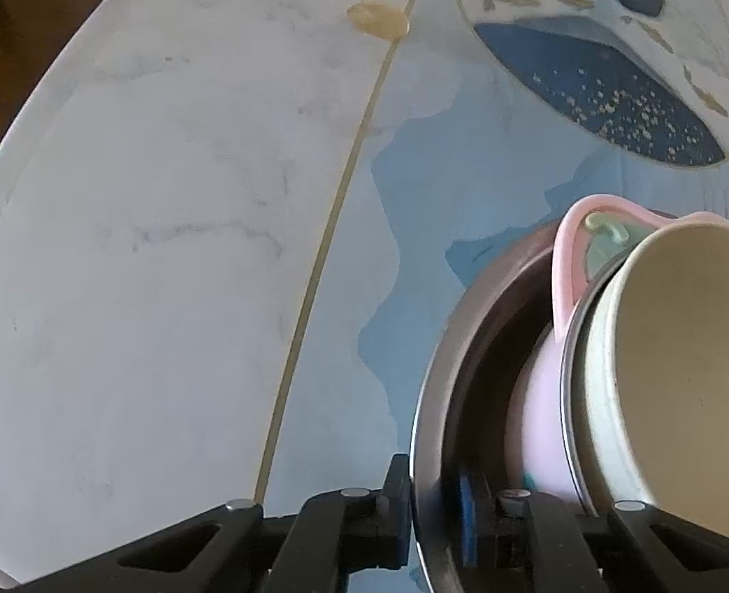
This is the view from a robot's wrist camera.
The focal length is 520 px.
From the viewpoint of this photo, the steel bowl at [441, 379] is 13.6 cm away.
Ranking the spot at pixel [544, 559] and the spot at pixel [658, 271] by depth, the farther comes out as the spot at pixel [658, 271].
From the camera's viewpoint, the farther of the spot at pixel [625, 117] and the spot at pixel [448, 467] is the spot at pixel [625, 117].
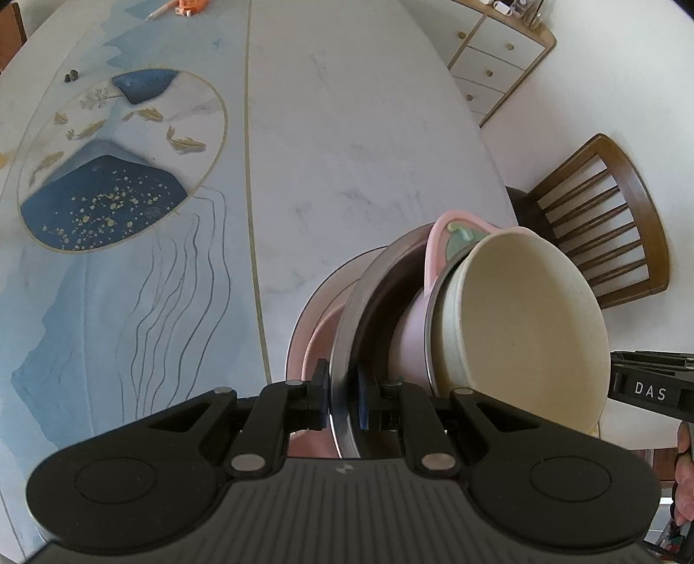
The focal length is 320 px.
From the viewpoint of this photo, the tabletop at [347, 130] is 32.4 cm away.
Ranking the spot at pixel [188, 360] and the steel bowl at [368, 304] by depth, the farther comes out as the spot at pixel [188, 360].
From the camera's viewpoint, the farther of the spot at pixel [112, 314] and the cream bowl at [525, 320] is the spot at pixel [112, 314].
